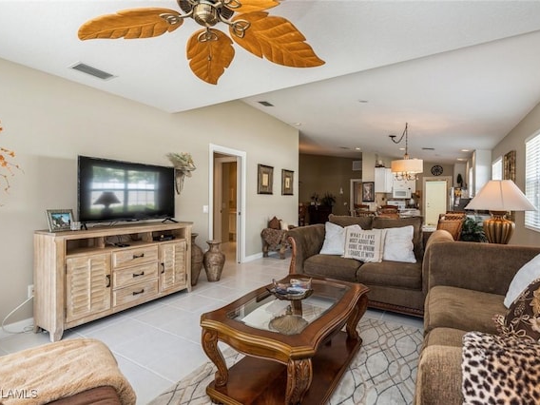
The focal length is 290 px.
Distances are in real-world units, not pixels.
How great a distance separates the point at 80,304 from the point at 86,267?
33 centimetres

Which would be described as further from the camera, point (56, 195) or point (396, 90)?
point (396, 90)

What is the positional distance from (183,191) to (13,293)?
2172 mm

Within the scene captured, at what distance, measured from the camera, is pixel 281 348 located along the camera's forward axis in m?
1.41

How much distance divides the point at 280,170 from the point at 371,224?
3.19m

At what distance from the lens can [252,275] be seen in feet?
15.2

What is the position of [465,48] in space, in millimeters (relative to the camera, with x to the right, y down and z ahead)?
(1837, -1442, 2701)

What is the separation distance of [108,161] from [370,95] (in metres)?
3.44

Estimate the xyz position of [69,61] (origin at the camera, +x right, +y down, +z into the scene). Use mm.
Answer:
(-1759, -1243, 2603)

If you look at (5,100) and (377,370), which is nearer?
(377,370)

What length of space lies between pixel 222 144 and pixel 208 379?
3766 millimetres

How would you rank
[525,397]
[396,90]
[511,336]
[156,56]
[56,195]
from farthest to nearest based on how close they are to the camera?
[396,90]
[56,195]
[156,56]
[511,336]
[525,397]

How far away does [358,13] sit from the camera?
6.27 feet

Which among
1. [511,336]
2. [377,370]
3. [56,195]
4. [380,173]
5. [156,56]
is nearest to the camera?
[511,336]

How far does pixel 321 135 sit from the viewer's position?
715cm

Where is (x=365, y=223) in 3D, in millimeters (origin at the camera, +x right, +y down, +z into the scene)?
(1244, 277, 3763)

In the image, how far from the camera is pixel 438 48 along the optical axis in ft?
7.50

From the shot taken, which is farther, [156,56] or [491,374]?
[156,56]

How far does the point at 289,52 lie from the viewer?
181 cm

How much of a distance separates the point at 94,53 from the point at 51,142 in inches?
42.3

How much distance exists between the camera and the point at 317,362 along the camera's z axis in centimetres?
201

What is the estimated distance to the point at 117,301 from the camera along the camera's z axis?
9.73 feet

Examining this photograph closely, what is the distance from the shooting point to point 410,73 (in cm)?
330
